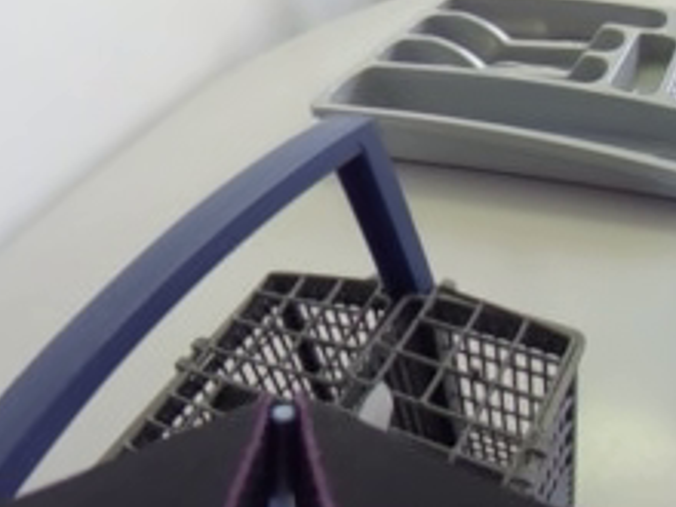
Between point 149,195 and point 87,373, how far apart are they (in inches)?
22.08

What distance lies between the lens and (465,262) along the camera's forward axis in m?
0.475

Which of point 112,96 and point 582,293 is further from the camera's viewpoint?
point 112,96

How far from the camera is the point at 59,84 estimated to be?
734mm

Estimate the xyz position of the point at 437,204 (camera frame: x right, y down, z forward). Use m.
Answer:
(0.078, -0.038, 0.538)

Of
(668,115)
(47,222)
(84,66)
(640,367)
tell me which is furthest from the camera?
(84,66)

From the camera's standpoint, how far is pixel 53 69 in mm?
722

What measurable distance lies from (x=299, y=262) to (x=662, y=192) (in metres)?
0.273

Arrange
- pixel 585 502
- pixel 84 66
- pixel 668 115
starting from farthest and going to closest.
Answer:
pixel 84 66 → pixel 668 115 → pixel 585 502

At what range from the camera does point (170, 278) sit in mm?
161

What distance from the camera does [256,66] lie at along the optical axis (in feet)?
2.945

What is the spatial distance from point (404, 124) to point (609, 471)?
32.3 cm

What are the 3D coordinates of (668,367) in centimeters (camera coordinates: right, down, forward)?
(18.5, 6.3, 35.6)

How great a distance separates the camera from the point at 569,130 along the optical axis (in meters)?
0.551

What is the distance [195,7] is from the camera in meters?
0.876

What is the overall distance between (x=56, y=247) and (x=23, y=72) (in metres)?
0.209

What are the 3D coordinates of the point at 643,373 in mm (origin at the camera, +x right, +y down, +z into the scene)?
(170, 66, 358)

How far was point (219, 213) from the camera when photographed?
0.176 metres

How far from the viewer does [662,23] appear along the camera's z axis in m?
0.615

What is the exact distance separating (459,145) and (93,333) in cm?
43.3

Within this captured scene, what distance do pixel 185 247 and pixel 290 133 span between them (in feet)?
1.808

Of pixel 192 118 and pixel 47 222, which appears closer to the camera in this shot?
pixel 47 222

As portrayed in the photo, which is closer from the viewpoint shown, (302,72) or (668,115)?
(668,115)
